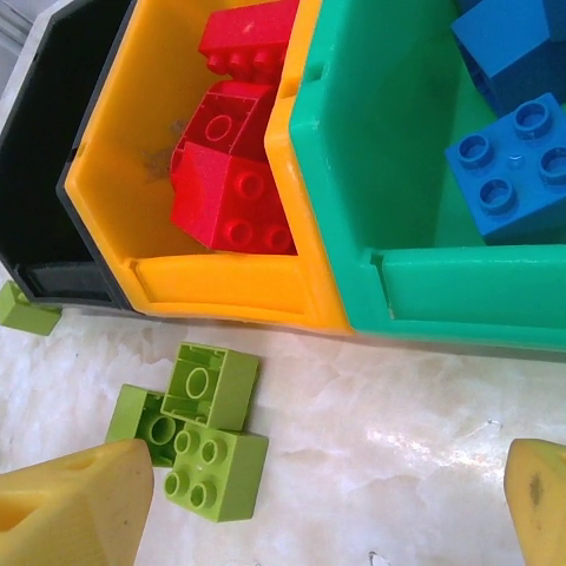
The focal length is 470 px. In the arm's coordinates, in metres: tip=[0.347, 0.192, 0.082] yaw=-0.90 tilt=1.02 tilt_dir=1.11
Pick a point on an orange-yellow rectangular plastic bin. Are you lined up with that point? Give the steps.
Orange-yellow rectangular plastic bin: at (118, 185)
Where the gripper would land, going straight down: (455, 476)
Gap right in the image ≈ -0.111 m
Gap up in the image ≈ 0.117 m
Image right, in the arm's axes = (cos(yaw), sin(yaw)) = (cos(-0.90), sin(-0.90)) = (0.622, -0.783)
Image up, in the arm's axes = (-sin(yaw), cos(yaw)) = (0.783, 0.622)
Move = gap right × image right + gap up × image up = -0.111 × (0.622, -0.783) + 0.117 × (0.783, 0.622) = (0.023, 0.160) m
Goal = tip + move = (0.347, 0.192) + (0.023, 0.160) = (0.370, 0.352) m
Distance to move = √(0.023² + 0.160²) = 0.162 m
Lined up (within 0.02 m)? 0.162 ≥ 0.02, so no
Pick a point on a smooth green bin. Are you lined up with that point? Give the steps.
Smooth green bin: at (388, 97)
Where the gripper would land, going straight down: (455, 476)
Gap right in the image ≈ 0.013 m (measured in the arm's xy plane; from this camera angle, the point appears left of the landing spot)
Gap up in the image ≈ 0.105 m
Image right, in the arm's axes = (cos(yaw), sin(yaw)) = (cos(-0.90), sin(-0.90)) = (0.622, -0.783)
Image up, in the arm's axes = (-sin(yaw), cos(yaw)) = (0.783, 0.622)
Move = gap right × image right + gap up × image up = 0.013 × (0.622, -0.783) + 0.105 × (0.783, 0.622) = (0.090, 0.055) m
Goal = tip + move = (0.347, 0.192) + (0.090, 0.055) = (0.437, 0.247) m
Distance to move = √(0.090² + 0.055²) = 0.105 m
Lined up (within 0.02 m)? 0.105 ≥ 0.02, so no
